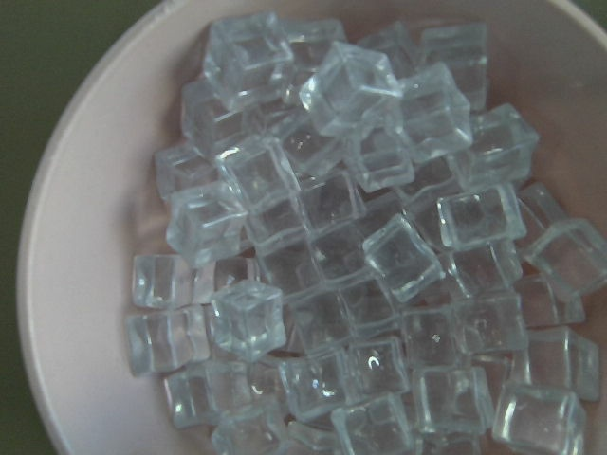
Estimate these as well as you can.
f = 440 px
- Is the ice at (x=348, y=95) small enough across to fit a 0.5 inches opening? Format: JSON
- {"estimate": false}
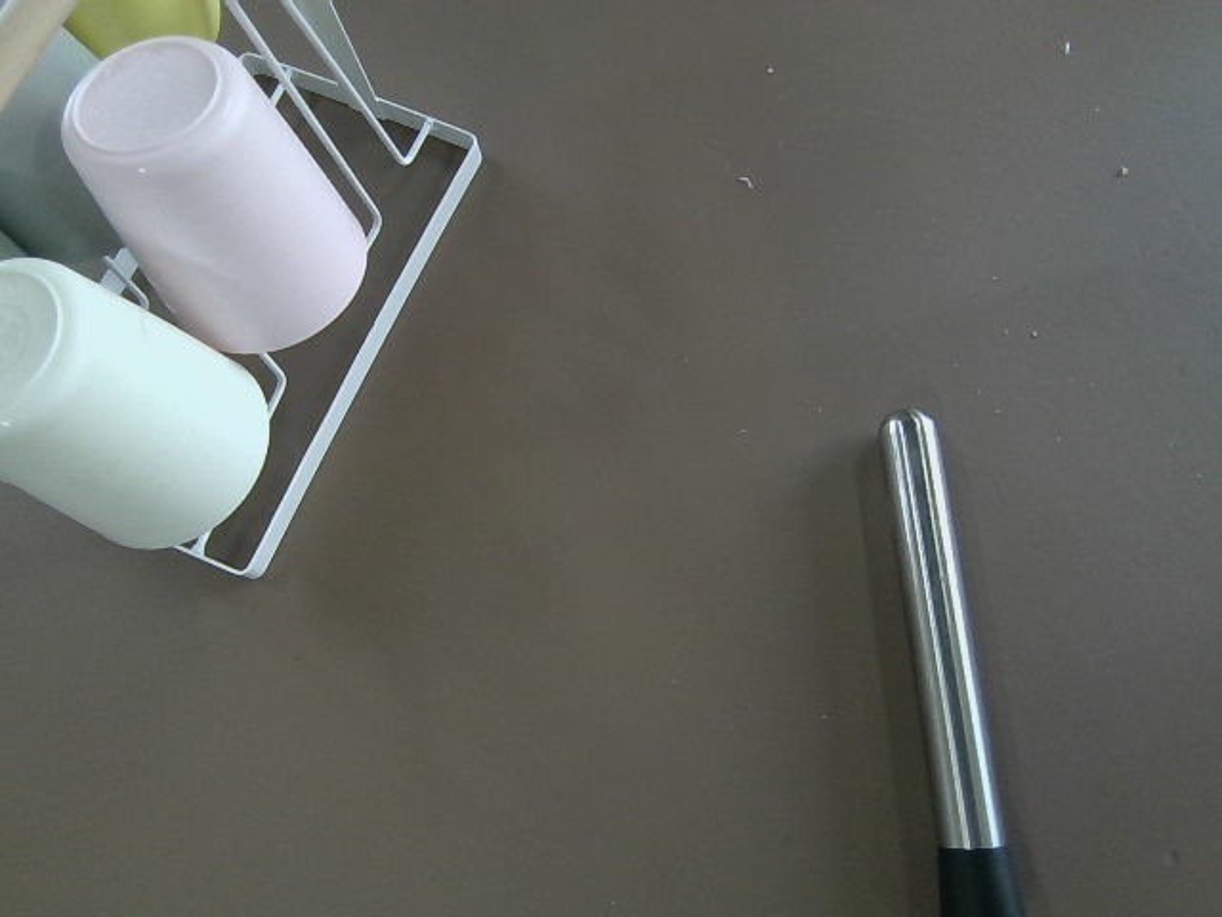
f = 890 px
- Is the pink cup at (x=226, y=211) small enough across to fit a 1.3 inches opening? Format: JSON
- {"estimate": false}
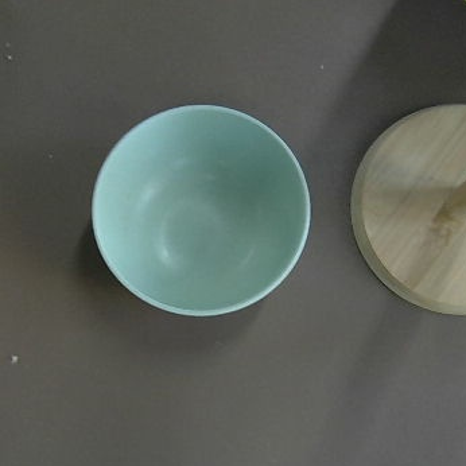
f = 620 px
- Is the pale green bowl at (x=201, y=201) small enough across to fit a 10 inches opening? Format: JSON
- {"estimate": true}
